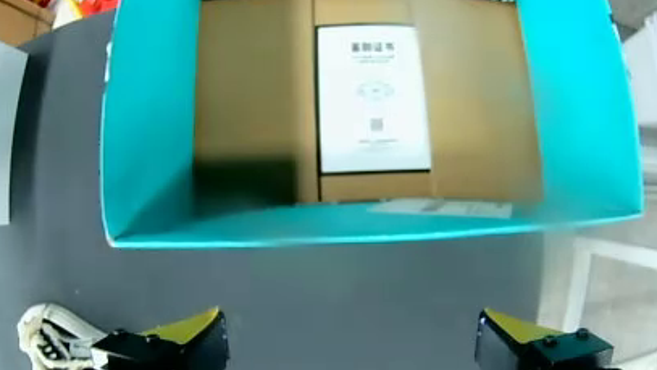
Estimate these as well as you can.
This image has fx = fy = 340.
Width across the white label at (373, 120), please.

I'd estimate 112 mm.

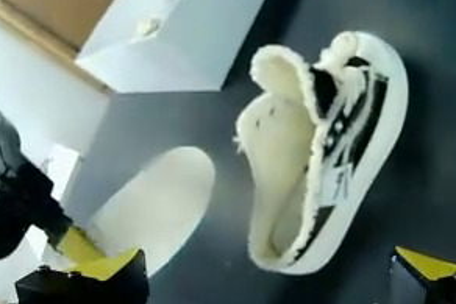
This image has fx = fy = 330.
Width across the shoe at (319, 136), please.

I'd estimate 137 mm.

